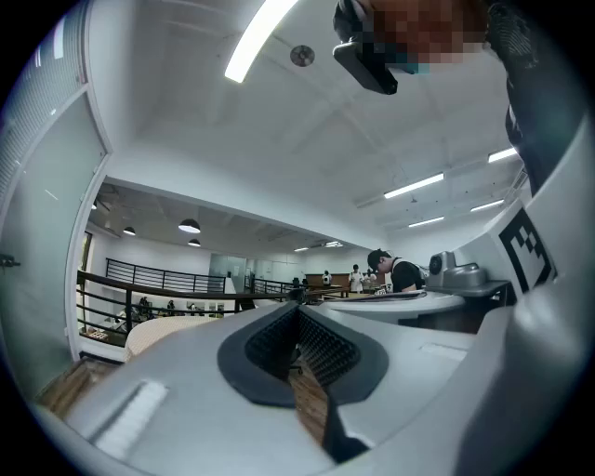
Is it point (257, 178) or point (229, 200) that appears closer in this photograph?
point (229, 200)

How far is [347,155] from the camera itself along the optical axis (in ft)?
9.790

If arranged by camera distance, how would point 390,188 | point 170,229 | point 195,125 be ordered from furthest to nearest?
point 170,229 > point 390,188 > point 195,125

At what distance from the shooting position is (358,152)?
2841mm

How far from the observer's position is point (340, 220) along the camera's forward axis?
3.845m

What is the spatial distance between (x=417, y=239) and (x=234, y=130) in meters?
7.707

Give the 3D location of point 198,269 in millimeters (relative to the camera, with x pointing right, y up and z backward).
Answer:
(-5453, -1881, -6688)

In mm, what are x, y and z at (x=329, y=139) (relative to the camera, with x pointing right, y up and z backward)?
(704, 2079, -2661)

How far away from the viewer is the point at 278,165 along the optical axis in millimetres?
2851

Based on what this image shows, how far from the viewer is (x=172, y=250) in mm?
5955

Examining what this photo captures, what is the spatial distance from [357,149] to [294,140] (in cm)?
145.6

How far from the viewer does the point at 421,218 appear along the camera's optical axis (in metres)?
4.862

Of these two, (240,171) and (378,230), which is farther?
(378,230)

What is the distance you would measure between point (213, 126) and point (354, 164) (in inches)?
129.23

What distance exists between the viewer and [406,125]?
6.418ft

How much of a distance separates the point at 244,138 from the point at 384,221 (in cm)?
603.1

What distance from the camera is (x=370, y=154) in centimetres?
285.2
